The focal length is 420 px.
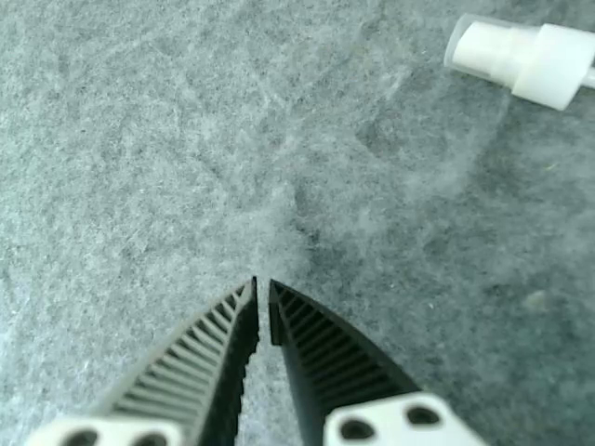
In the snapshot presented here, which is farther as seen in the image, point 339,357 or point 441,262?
point 441,262

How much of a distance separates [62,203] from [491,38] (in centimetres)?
16.9

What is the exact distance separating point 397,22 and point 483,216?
0.071 meters

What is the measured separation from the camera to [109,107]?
180 mm

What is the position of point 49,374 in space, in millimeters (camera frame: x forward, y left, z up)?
(170, 96, -61)

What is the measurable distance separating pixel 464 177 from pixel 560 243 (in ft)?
0.110

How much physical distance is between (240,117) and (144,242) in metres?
0.061

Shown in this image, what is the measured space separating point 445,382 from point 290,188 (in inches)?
3.12

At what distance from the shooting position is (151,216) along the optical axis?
164 mm

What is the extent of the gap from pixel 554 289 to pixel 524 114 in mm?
54

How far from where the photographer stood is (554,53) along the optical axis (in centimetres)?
11.3

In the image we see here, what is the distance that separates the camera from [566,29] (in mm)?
113

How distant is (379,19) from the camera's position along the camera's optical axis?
146 mm

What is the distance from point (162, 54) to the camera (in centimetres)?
17.4

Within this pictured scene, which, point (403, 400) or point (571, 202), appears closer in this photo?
point (403, 400)

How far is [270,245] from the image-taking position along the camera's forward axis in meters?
0.149

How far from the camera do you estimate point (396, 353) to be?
13.5cm

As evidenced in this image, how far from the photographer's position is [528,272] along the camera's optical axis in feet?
0.421

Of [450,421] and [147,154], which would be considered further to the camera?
[147,154]

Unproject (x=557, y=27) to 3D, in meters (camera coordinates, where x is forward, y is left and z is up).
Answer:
(0.114, -0.072, 0.053)

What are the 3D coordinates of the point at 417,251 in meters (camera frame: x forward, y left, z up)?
(0.136, -0.041, -0.010)
